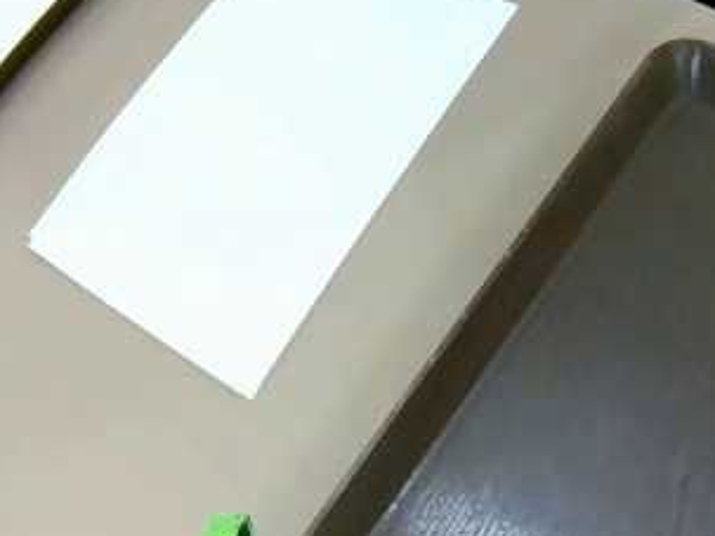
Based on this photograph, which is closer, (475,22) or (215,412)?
(215,412)

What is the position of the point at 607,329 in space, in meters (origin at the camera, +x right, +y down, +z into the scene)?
(0.126, 0.031, 0.418)

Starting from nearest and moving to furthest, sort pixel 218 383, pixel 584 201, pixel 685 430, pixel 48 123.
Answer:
pixel 685 430, pixel 584 201, pixel 218 383, pixel 48 123

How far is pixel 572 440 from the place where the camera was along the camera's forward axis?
401 mm

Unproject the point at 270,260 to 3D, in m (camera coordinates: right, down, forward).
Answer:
(-0.051, -0.004, 0.498)

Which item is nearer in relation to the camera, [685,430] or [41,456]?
[685,430]

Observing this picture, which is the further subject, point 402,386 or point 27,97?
point 27,97

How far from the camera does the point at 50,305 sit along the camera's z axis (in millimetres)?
534

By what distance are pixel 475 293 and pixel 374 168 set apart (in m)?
0.103

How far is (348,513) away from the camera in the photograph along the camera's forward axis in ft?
1.326

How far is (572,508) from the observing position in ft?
1.272

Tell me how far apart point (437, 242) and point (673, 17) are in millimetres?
208

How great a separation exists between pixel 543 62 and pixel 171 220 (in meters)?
0.252

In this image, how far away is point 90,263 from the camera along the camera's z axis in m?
0.537

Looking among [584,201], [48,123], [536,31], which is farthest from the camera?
[48,123]

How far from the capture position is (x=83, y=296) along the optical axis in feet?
1.733

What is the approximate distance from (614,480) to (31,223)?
0.417 m

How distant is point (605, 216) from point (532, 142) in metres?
0.067

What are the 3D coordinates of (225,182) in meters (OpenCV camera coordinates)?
(-0.084, -0.053, 0.530)

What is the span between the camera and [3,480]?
0.494m

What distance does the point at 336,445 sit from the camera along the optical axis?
1.448ft

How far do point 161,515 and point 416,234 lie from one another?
21.3 cm

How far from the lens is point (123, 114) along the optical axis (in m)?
0.582
